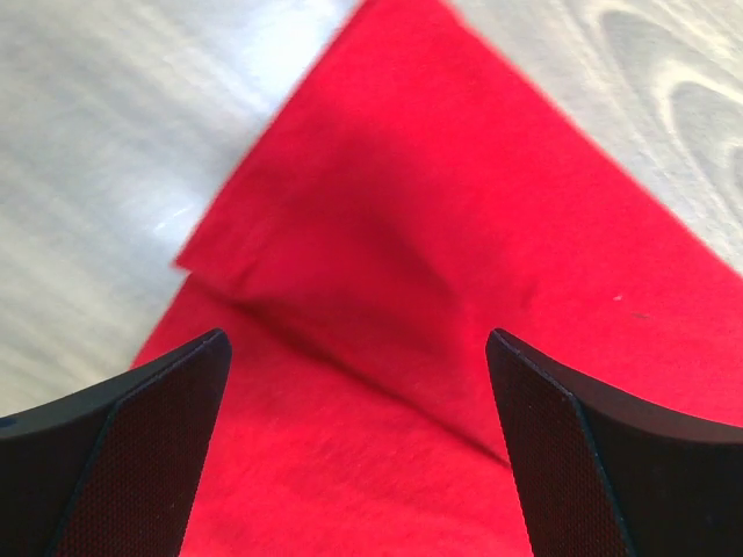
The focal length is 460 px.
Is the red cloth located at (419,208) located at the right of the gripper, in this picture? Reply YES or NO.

YES.

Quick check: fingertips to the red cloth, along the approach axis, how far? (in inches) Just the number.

1.6

